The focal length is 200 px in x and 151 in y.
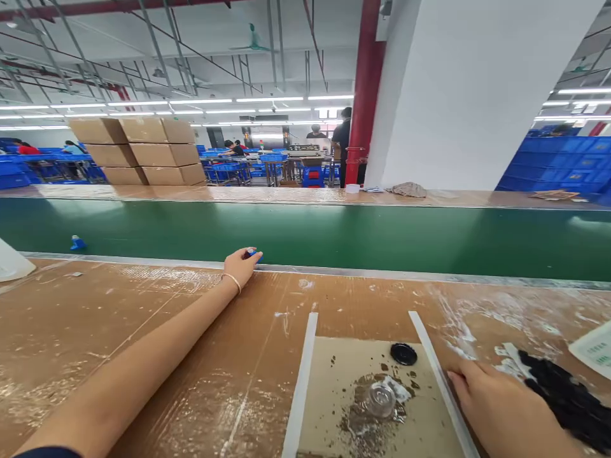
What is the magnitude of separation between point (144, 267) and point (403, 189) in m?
1.269

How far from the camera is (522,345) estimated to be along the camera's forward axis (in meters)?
0.294

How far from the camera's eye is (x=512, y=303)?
373mm

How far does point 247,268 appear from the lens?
42.6 cm

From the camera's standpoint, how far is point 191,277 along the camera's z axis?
488mm

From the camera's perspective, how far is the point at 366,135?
1786 millimetres

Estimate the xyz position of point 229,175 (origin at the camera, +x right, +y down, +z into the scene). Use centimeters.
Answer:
(-167.4, -156.2, 460.2)

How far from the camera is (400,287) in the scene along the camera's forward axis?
419 millimetres

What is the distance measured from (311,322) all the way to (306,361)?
0.242 feet

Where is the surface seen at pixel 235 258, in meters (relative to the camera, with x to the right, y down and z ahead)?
(-0.150, 0.084, 0.444)

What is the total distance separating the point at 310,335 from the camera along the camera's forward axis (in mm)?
322

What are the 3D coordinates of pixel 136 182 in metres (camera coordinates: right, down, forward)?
(-1.512, -0.546, 1.882)

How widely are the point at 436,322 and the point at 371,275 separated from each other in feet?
0.552

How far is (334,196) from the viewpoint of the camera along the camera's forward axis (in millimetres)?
1189

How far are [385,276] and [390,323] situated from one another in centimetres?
15.2

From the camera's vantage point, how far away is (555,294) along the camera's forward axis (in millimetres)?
396
